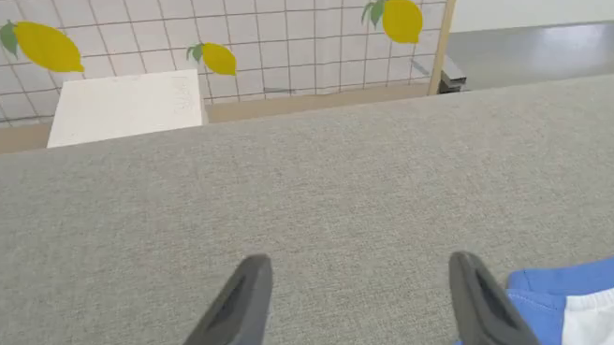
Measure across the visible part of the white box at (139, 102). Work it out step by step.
True size ~ 22.4 cm
Endpoints: (54, 115), (201, 93)
Size in the image = sqrt((201 - 54)**2 + (115 - 93)**2) = 149 px
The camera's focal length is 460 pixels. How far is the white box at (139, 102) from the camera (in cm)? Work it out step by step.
Depth = focal length * true size / size in the image = 460 * 22.4 / 149 = 69.2 cm
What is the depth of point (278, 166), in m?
0.316
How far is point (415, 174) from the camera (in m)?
0.314
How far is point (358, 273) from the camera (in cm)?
25.3
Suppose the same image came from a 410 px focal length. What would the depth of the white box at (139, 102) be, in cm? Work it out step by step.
Depth = focal length * true size / size in the image = 410 * 22.4 / 149 = 61.6 cm
